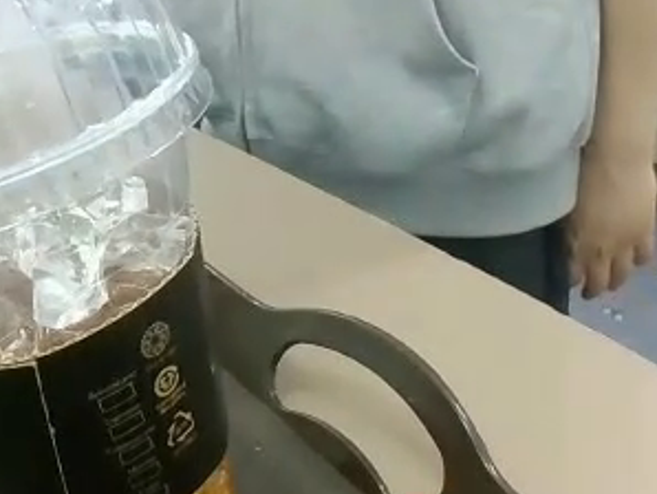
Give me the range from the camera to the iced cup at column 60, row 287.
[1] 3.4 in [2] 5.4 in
[2]
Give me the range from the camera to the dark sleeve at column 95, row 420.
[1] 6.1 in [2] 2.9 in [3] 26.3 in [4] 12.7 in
[1]
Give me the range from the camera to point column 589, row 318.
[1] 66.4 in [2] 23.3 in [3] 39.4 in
[1]
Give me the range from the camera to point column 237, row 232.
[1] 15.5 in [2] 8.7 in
[1]
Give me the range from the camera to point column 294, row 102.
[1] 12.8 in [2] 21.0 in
[2]
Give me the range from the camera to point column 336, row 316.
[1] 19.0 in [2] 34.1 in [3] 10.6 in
[3]
